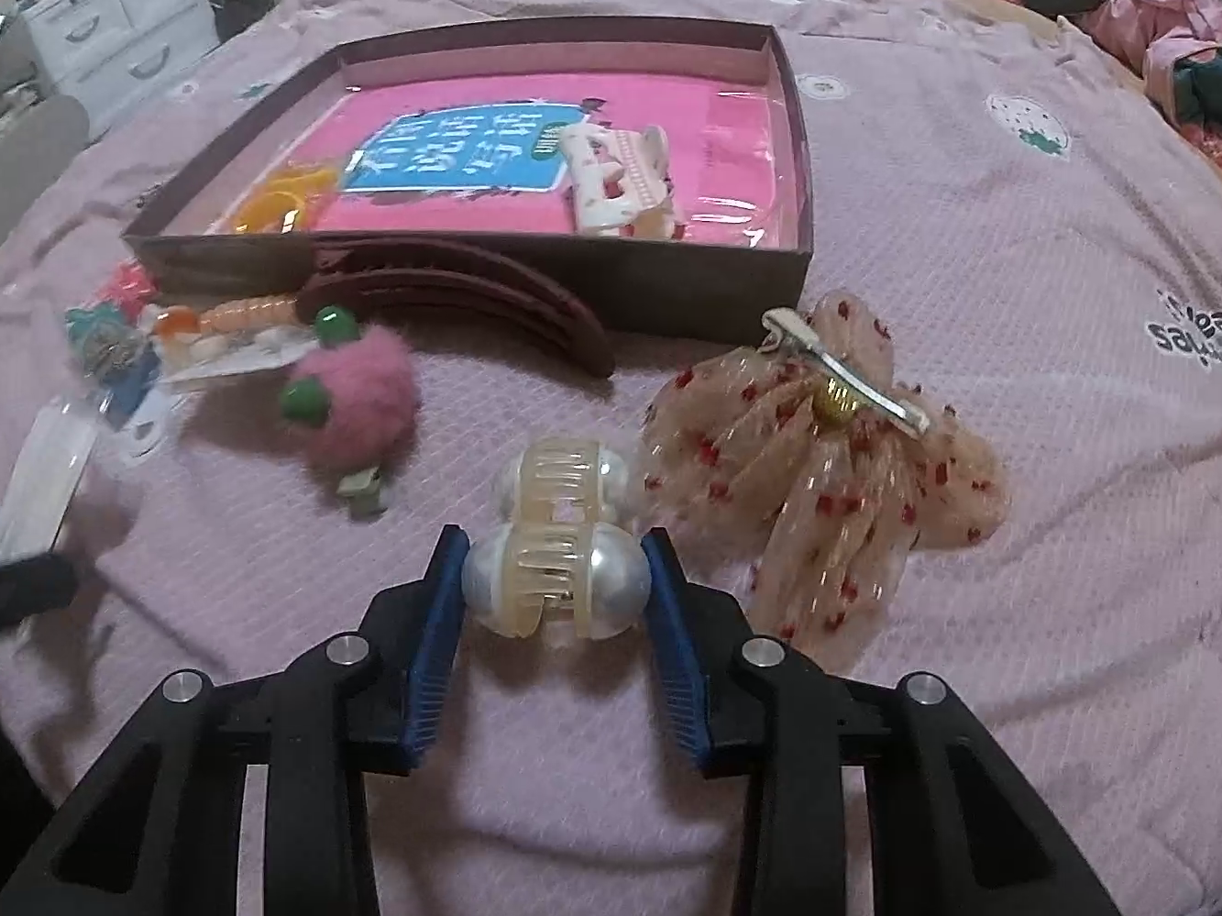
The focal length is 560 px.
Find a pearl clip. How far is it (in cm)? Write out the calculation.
Pixel: (554, 568)
Opposite edges: (462, 581), (650, 581)
Size in pixels = 650 - 462 = 188 px
Actual size ≈ 3.6 cm
Depth = focal length · actual size / size in pixels = 560 · 3.6 / 188 = 10.7 cm
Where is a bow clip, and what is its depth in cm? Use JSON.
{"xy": [824, 444], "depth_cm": 10.7}
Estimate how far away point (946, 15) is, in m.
0.362
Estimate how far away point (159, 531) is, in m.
0.149
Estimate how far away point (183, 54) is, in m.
1.043
